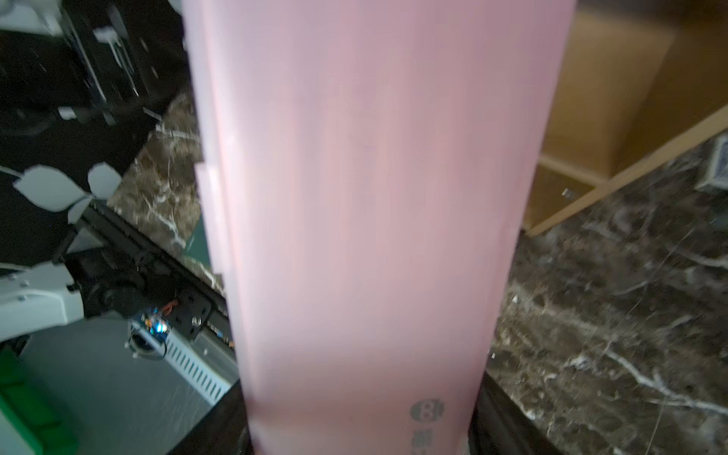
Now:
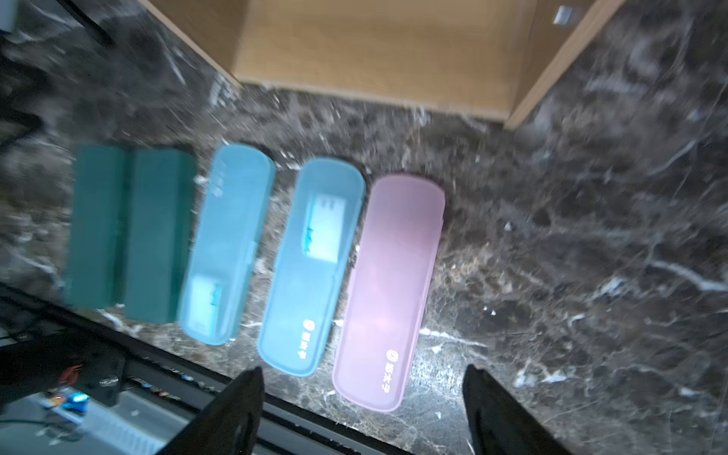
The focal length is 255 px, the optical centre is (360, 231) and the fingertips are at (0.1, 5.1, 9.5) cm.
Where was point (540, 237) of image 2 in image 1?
[535, 313]
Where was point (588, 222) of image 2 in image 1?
[569, 313]
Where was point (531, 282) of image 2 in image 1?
[523, 342]
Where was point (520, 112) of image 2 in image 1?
[537, 228]
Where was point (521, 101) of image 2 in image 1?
[539, 223]
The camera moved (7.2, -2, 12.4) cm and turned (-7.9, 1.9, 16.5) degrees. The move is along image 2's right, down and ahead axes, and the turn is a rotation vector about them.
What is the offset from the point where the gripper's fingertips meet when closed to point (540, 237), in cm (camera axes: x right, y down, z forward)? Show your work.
Same point in image 1: (535, 313)
Lens distortion: small, but non-square pixels can throw off triangulation
Depth ≈ 24.0 cm
Right of the camera = (x - centre x) * depth / focal length = (540 - 360) * 24.0 / 255 = 16.9 cm
Down from the camera = (y - centre y) * depth / focal length = (237 - 231) * 24.0 / 255 = 0.6 cm
Offset = (right, down, depth) - fingertips = (16.9, 0.6, 24.0) - (0.1, 5.1, 9.5) = (16.8, -4.5, 14.5) cm
Is that point where the fingertips would close? no
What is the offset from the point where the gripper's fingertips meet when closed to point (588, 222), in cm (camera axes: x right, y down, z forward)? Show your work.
Same point in image 1: (569, 313)
Lens distortion: small
Corrected for the turn = (569, 313) rotated by (7.9, -1.9, -16.5) degrees = (561, 217)
Shift in x = 561 - 588 = -27 px
Pixels from centre = 561 - 360 = 201 px
Depth = (focal length * move right - pixels from centre * move ahead) / shift = (255 * 7.2 - 201 * 12.4) / (-27) = (1836 - 2492.4) / (-27) = -656.4 / (-27) = 24.3 cm
Right of the camera = (x - centre x) * depth / focal length = (588 - 360) * 24.3 / 255 = 21.7 cm
Down from the camera = (y - centre y) * depth / focal length = (222 - 231) * 24.3 / 255 = -0.9 cm
Offset = (right, down, depth) - fingertips = (21.7, -0.9, 24.3) - (0.1, 5.1, 9.5) = (21.6, -6.0, 14.8) cm
Is that point where the fingertips would close? no
